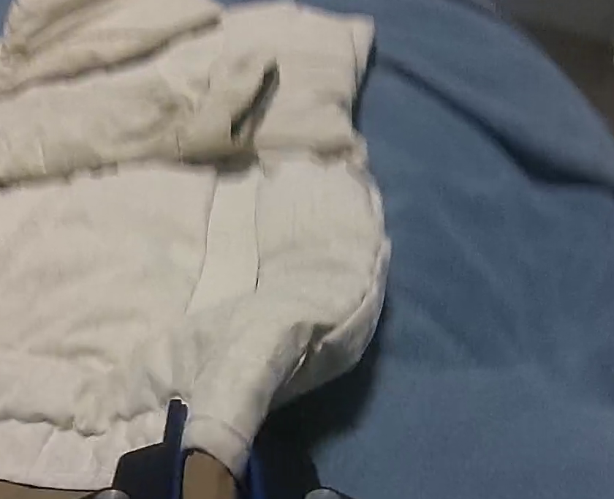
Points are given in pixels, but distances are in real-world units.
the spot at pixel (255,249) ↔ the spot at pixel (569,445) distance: 22.4 cm
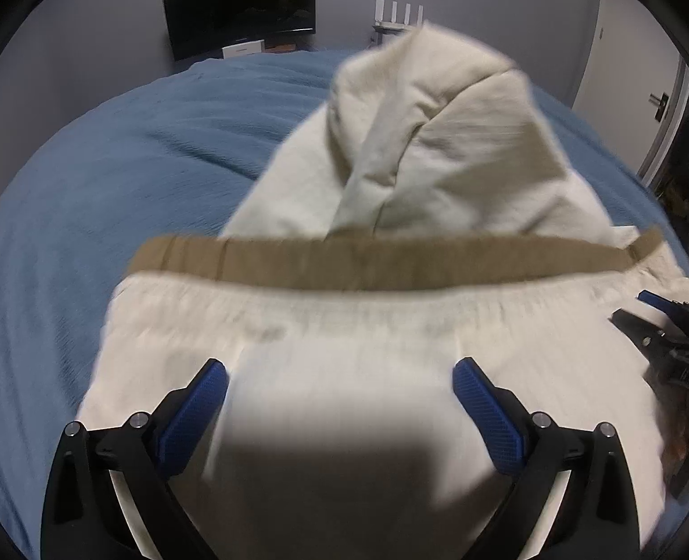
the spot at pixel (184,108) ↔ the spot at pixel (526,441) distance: 51.3 cm
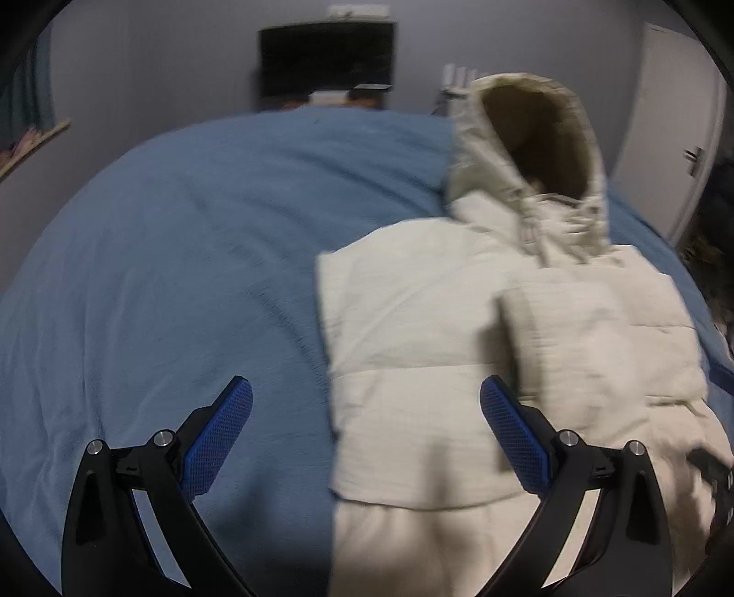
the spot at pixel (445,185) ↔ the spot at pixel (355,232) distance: 19.6 cm
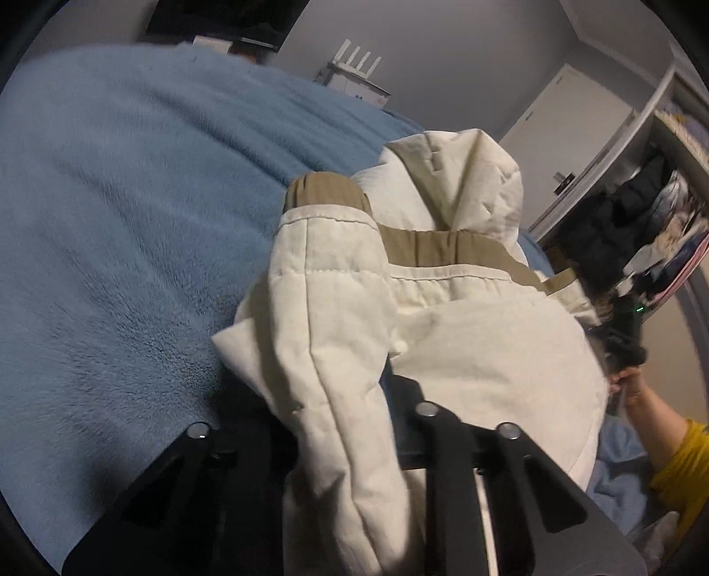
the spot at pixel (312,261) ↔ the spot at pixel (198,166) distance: 19.3 cm
